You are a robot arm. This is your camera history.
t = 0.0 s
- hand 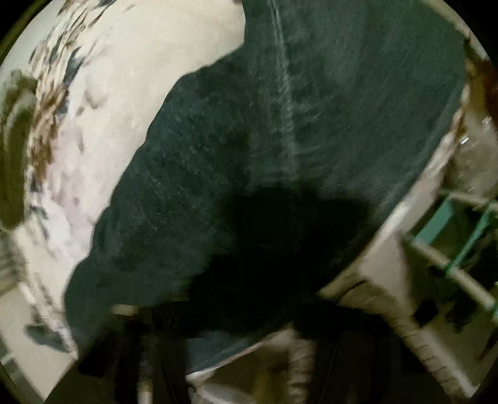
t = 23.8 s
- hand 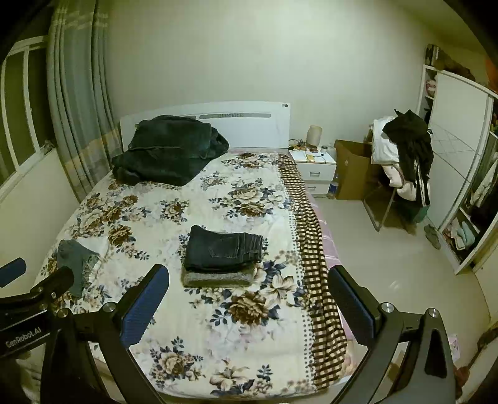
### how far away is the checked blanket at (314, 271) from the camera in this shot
Maybe 83.0cm.

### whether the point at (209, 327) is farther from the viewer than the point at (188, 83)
nope

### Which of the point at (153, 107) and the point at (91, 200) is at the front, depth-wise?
That would be the point at (91, 200).

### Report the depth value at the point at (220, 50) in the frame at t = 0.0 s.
Somewhere near 8.3cm.

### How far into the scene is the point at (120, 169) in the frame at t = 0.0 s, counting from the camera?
The point at (120, 169) in the frame at t = 0.0 s sits about 10.7cm away.

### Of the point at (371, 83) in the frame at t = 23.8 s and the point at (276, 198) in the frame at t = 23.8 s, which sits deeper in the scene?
The point at (371, 83) in the frame at t = 23.8 s is more distant.

